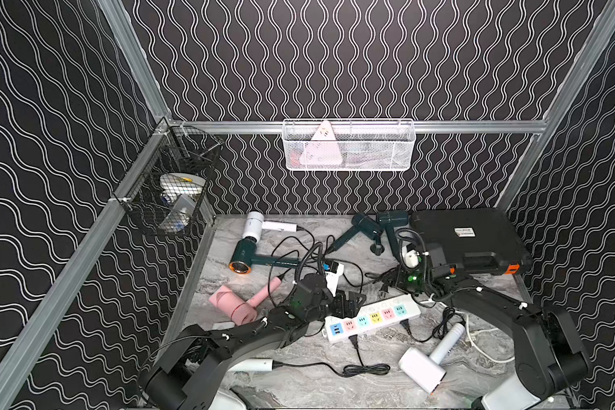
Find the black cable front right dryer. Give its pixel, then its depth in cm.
(441, 328), 92.3 cm
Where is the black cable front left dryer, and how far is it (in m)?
(364, 368), 0.836 m
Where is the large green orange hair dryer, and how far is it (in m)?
(244, 255), 1.053 m
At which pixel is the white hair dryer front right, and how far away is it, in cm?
(423, 369), 81.2 cm
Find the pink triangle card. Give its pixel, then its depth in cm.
(323, 147), 93.3 cm
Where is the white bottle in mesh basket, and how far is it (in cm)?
(183, 209), 81.0 cm
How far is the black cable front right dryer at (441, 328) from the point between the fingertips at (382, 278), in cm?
24.0
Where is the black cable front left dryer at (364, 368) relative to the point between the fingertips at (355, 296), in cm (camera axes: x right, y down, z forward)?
2.3, 19.8, -2.3
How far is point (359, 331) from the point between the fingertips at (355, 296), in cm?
12.4
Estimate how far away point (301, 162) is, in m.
0.915
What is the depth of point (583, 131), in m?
0.824
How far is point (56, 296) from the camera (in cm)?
55.3
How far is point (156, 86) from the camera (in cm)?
86.2
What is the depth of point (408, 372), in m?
0.808
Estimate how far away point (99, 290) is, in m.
0.690
